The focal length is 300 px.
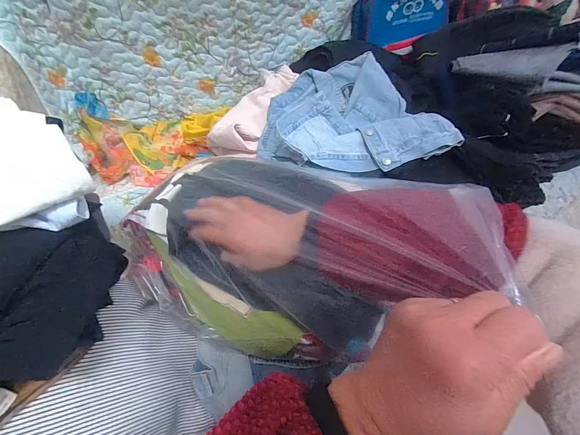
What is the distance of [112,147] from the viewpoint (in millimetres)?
682

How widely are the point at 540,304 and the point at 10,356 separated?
1.241ft

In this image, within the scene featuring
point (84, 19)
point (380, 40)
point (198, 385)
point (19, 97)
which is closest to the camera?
point (198, 385)

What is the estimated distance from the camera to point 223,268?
36.7cm

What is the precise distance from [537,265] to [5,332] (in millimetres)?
386

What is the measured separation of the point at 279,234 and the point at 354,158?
385 mm

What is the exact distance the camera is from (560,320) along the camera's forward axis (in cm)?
18.4

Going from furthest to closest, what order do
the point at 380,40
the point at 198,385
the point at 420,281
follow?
the point at 380,40 > the point at 198,385 > the point at 420,281

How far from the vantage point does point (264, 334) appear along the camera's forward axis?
1.310 feet

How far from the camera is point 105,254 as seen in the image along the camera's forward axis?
329mm

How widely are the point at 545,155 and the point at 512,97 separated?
0.779 feet

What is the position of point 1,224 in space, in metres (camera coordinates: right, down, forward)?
(-0.225, 0.005, 0.235)

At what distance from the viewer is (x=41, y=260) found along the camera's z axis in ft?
0.84

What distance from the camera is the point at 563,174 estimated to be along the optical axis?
2.630 ft

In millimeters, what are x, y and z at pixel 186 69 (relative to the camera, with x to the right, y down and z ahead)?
(-247, -353, 720)

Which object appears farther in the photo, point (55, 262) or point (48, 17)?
point (48, 17)

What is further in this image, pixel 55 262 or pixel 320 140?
pixel 320 140

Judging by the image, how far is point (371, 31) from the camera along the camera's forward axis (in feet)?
2.58

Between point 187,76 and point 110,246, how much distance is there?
1.784 ft

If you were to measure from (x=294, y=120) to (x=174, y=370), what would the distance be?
1.743 feet

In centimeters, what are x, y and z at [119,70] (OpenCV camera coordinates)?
(-37.2, -32.0, 65.6)

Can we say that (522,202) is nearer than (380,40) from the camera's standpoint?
Yes

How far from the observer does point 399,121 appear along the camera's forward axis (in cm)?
67.9
